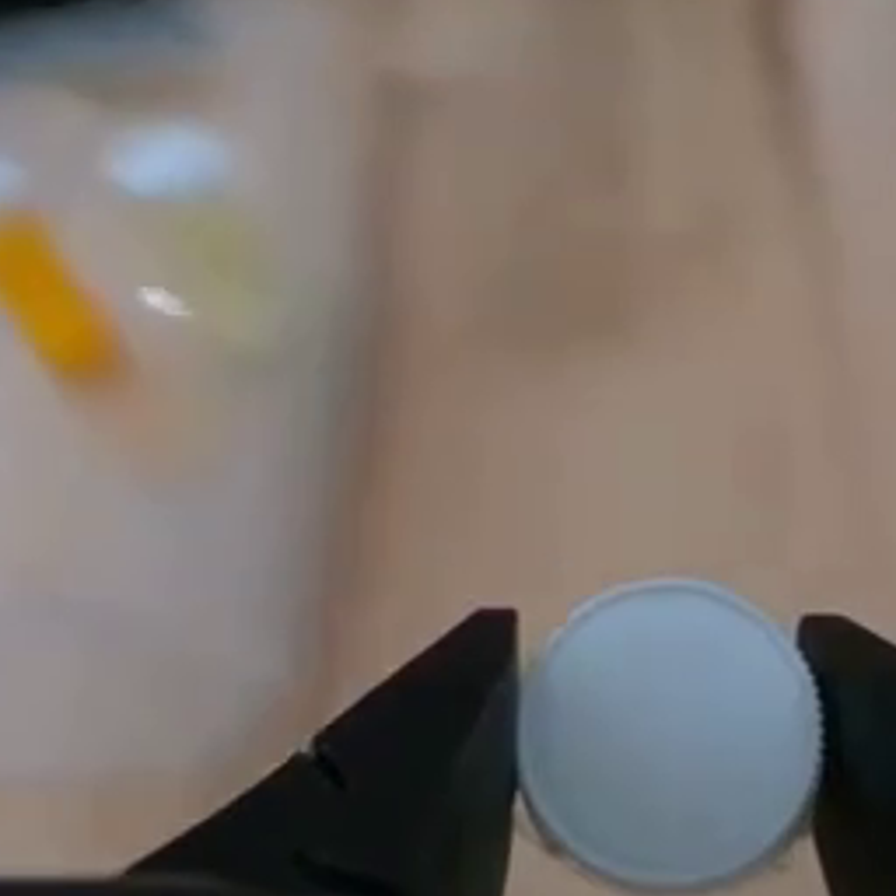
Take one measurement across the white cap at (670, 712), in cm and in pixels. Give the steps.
True size ≈ 2.6 cm
Edges: (670, 582), (670, 890)
Apparent size = 890 - 582 = 308 px
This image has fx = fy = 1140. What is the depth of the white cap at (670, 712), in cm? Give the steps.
Distance from the camera = focal length · true size / apparent size = 1140 · 2.6 / 308 = 9.6 cm
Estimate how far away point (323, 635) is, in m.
0.27
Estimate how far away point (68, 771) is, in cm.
25.8
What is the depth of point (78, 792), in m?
0.25
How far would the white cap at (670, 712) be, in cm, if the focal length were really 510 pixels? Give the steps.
Distance from the camera = focal length · true size / apparent size = 510 · 2.6 / 308 = 4.3 cm
